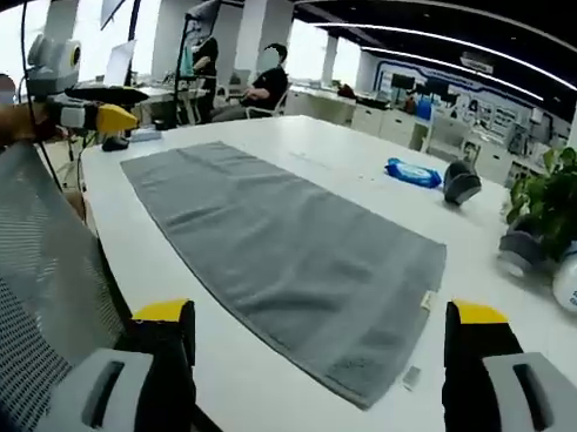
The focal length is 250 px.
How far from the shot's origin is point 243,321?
9.77 inches

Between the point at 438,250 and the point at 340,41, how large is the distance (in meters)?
6.704

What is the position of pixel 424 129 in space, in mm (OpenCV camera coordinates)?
(1571, -988, 2444)

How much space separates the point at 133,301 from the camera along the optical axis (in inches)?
9.46

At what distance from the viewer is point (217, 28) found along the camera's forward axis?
12.045 ft

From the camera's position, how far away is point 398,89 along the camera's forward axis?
4.895 metres

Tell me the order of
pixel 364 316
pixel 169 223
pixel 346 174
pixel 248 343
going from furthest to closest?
pixel 346 174, pixel 169 223, pixel 364 316, pixel 248 343

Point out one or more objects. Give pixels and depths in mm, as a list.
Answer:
- towel (276, 243): 366 mm

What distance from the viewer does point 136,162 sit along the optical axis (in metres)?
0.555

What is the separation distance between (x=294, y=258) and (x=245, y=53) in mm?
4754

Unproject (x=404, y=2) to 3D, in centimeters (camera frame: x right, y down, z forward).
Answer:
(192.3, -366.8, 273.6)

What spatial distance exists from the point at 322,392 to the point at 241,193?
383mm

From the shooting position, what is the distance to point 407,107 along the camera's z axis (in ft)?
10.261

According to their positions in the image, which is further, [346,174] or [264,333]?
[346,174]

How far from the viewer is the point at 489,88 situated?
14.065ft

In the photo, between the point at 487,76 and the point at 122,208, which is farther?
the point at 487,76

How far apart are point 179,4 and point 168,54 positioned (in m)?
1.036

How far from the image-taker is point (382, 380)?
194 mm
